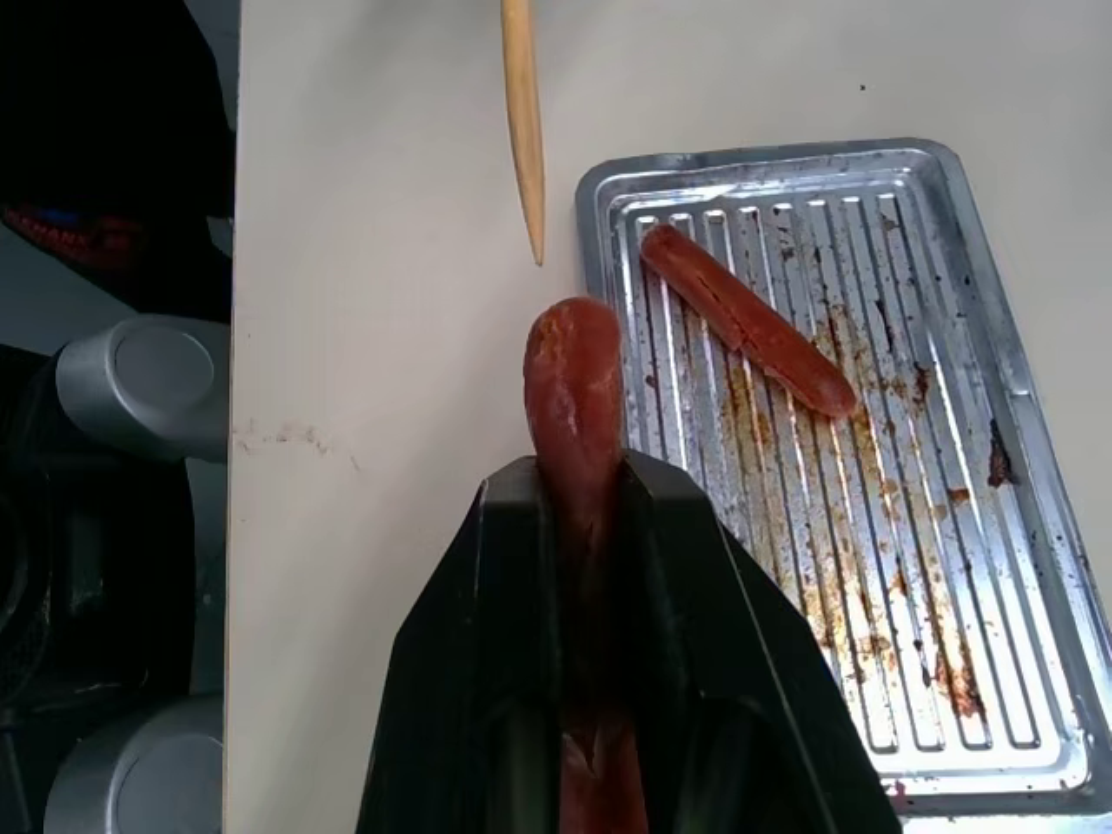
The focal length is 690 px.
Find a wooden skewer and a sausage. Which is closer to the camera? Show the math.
Wooden skewer: at (523, 103), depth ≈ 11.0 cm
Sausage: at (751, 329), depth ≈ 23.0 cm
Compare the depths: 11.0 < 23.0
Answer: wooden skewer
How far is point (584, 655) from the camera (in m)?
0.083
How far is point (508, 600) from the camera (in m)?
0.064
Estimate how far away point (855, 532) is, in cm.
21.6
